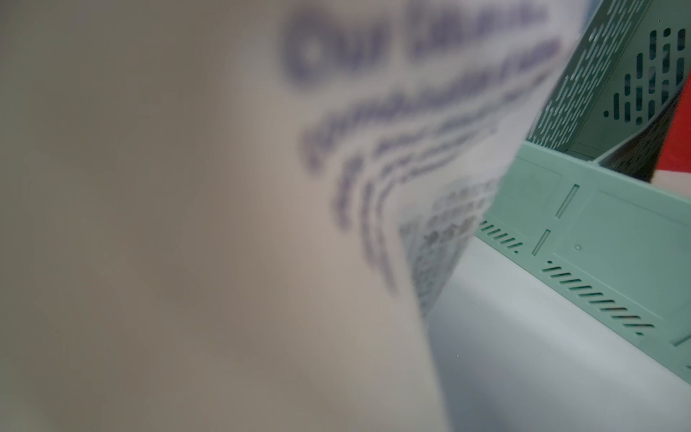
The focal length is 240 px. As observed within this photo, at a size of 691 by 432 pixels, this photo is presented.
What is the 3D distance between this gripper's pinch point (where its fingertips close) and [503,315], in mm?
135

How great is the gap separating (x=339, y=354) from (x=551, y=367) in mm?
158

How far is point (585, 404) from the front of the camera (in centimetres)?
13.4

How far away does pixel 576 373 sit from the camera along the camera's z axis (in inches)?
5.73

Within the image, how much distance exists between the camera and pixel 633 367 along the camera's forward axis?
0.483ft

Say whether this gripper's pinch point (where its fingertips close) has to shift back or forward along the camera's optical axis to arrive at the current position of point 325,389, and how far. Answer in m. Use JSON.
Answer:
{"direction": "back", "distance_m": 0.032}

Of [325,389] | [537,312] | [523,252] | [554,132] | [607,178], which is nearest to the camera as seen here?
[325,389]

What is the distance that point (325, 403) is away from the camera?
2.47 inches

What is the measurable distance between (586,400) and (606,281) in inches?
2.82

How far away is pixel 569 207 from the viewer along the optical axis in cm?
16.5

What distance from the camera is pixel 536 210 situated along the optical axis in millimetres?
181

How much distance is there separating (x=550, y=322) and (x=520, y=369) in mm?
46

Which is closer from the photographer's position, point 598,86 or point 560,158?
point 560,158

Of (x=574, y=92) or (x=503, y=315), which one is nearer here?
(x=503, y=315)

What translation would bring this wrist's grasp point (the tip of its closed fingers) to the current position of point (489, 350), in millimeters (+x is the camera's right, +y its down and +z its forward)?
(90, 25, 61)

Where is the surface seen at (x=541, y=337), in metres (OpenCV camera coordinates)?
(0.128, 0.070, 0.161)

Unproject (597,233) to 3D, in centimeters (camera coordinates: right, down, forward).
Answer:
(16.1, 0.5, 15.7)

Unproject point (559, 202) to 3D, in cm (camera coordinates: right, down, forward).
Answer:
(14.6, -1.4, 16.8)

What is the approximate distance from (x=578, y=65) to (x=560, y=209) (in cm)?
18.1

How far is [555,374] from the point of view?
14.5 centimetres

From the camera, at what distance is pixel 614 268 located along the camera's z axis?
155 mm

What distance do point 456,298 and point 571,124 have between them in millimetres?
301

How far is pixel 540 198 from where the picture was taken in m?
0.177

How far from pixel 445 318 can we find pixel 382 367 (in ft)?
0.389

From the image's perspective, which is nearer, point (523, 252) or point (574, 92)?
point (523, 252)

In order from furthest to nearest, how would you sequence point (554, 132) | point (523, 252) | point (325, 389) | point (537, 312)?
point (554, 132) > point (523, 252) > point (537, 312) > point (325, 389)

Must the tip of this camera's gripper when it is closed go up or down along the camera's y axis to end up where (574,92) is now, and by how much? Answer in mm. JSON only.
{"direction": "up", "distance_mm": 188}
